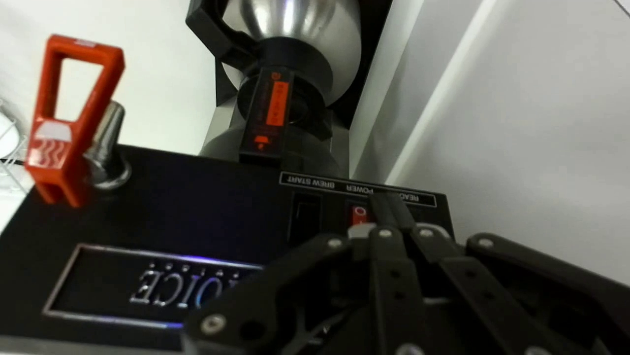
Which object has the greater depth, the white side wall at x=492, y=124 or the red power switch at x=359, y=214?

the white side wall

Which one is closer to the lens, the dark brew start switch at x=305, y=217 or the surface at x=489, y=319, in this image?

the surface at x=489, y=319

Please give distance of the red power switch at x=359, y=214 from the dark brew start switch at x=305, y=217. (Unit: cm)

3.0 cm

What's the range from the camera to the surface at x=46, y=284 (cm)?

14.2 cm

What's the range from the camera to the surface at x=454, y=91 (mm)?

378 mm

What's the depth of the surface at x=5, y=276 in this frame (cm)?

14.1 cm

